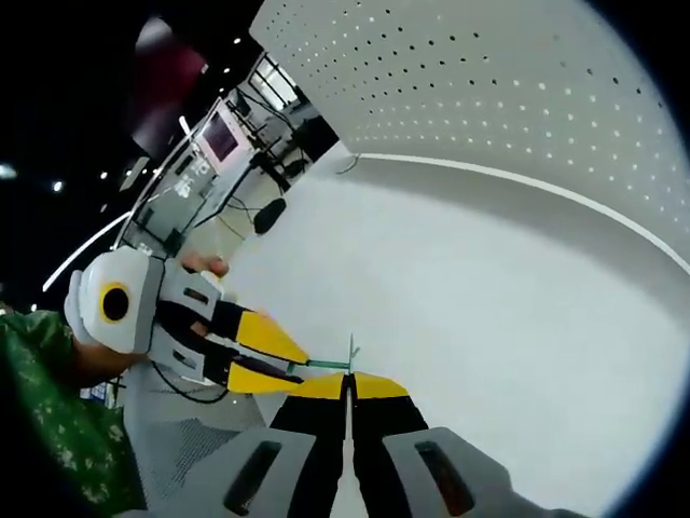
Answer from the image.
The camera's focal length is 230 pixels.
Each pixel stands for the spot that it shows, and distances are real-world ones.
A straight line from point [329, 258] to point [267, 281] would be 5 inches long.
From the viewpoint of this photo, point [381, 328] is 9 inches away.
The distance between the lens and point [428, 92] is 8 inches.
